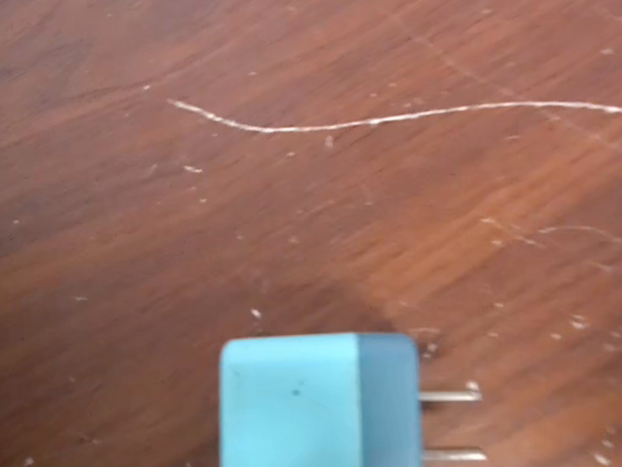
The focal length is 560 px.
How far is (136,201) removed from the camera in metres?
0.159

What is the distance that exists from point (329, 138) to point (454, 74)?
0.131ft

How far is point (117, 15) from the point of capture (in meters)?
0.166

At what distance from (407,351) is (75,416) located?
0.090 metres

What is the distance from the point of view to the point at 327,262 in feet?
0.512

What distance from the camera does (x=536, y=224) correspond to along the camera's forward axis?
15.6 cm

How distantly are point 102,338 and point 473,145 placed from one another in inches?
4.50

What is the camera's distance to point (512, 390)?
0.497ft

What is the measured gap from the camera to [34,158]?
0.161 m

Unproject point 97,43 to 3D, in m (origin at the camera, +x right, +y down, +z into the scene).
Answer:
(-0.063, -0.052, 0.165)

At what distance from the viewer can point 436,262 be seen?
156mm

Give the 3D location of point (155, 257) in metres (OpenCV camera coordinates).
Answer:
(-0.043, 0.006, 0.157)

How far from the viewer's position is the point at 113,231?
0.519ft

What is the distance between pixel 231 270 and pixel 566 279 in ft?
0.299

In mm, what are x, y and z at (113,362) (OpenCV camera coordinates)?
(-54, 33, 154)

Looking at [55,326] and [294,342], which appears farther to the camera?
[55,326]

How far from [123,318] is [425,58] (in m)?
0.109

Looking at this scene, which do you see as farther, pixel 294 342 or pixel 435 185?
pixel 435 185

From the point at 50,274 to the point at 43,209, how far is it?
0.017 metres

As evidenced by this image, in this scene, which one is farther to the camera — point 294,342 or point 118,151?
point 118,151

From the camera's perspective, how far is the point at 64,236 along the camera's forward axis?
158mm
